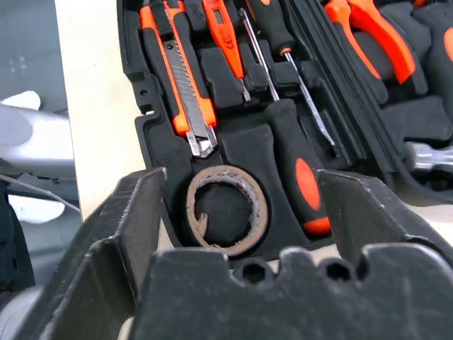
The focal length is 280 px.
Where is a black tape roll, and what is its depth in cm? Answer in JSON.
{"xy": [227, 210], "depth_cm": 17.4}
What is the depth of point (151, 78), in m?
0.193
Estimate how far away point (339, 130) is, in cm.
19.8
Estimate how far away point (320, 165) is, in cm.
18.1
